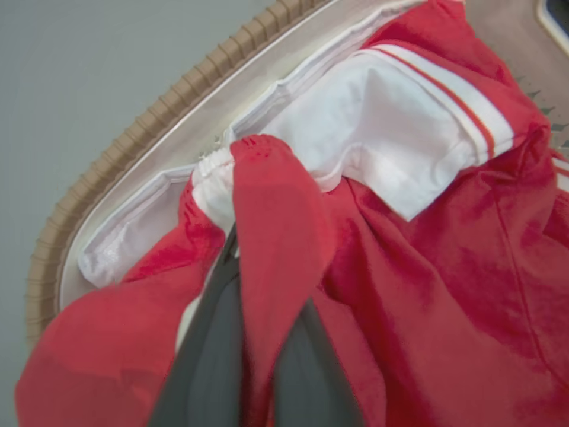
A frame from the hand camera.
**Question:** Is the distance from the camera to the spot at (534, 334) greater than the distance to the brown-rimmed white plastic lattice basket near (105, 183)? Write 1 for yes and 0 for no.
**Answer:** 1

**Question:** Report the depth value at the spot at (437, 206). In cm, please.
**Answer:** 16.1 cm

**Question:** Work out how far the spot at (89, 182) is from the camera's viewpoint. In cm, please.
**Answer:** 11.0 cm

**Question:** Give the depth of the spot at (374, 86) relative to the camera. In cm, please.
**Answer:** 14.7 cm

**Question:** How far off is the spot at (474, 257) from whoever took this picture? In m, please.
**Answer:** 0.149 m

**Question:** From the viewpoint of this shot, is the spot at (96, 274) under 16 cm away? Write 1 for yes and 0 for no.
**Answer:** 1

